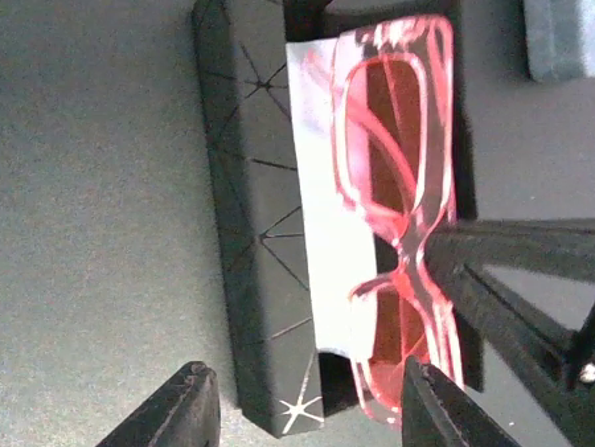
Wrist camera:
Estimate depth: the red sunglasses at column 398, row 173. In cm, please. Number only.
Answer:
16.9
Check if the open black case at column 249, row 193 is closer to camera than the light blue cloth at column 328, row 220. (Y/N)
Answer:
Y
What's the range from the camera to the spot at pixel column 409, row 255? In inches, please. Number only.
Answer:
7.0
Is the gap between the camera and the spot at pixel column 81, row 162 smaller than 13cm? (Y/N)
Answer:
N
